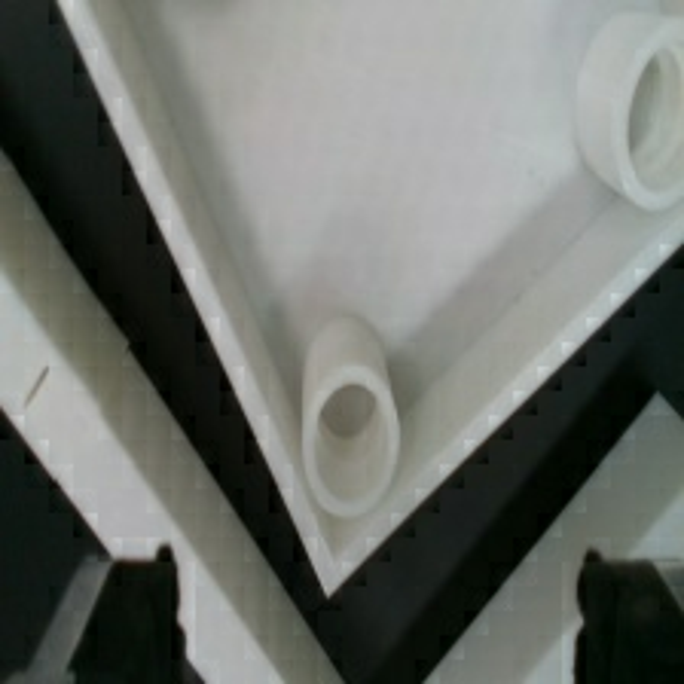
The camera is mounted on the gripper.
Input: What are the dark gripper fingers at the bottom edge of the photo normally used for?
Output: They are used for grasping and holding objects.
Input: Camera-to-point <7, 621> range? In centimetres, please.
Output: 19.5 cm
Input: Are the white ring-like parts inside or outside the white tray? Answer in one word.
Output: Inside
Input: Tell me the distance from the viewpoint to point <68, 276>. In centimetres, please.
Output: 16.4 cm
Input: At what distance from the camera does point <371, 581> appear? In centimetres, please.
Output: 20.7 cm
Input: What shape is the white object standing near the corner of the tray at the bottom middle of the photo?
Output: It is a hollow cylinder, like a short tube.
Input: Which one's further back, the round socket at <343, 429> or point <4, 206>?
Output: The round socket at <343, 429>
